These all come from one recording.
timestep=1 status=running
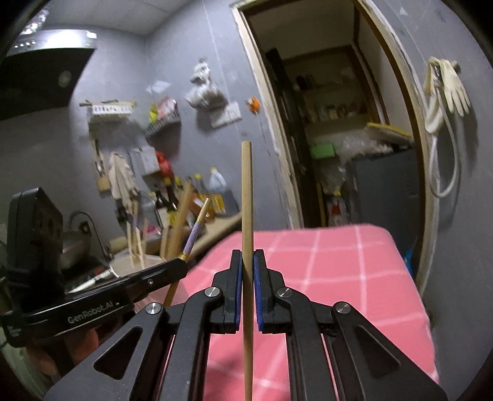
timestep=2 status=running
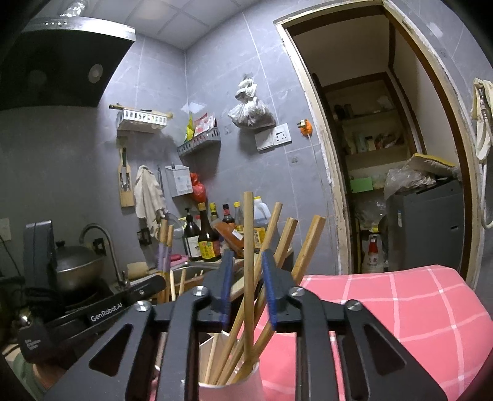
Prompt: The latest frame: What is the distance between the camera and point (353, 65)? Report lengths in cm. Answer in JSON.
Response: {"estimate_cm": 138.6}

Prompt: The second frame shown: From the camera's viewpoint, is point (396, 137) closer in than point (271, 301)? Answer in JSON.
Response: {"estimate": false}

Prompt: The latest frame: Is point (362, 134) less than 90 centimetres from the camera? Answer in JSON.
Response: {"estimate": false}

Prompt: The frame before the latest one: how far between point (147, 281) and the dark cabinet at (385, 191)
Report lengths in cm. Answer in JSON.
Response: {"estimate_cm": 125.7}

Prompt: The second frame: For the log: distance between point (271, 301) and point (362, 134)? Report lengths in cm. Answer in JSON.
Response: {"estimate_cm": 212.4}

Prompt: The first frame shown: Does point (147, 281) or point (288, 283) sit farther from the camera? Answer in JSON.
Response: {"estimate": "point (288, 283)"}

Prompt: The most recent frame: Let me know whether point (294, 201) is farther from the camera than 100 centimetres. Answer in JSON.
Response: {"estimate": false}

